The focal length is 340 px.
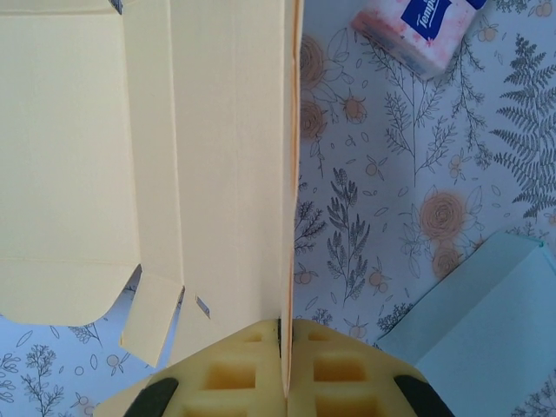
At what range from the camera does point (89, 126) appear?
197mm

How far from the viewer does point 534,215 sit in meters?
0.31

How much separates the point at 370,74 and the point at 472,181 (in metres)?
0.13

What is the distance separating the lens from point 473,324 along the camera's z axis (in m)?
0.26

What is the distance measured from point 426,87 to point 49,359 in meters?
0.34

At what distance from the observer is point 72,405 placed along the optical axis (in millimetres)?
239

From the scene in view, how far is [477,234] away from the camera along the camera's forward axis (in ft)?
0.97

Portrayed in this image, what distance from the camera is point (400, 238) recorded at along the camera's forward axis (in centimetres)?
28.0

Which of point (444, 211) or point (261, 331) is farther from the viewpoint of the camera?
point (444, 211)

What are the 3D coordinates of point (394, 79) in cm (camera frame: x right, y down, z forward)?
(8.8, -10.0, 26.1)

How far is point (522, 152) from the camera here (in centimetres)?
29.6

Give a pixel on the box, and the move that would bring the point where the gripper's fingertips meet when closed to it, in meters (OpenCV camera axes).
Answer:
(175,156), offset (-0.052, -0.061, 0.071)

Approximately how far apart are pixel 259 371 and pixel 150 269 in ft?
0.48

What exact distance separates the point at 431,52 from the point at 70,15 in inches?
8.97

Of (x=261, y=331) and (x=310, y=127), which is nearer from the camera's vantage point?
(x=261, y=331)

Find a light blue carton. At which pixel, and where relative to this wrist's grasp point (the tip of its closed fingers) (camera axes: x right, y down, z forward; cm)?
[478,322], offset (14.9, 5.1, 16.2)

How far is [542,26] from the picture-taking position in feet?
0.93

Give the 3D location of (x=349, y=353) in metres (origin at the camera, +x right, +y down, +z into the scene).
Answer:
(0.014, 0.030, 0.071)

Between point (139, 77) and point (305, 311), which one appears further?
point (305, 311)
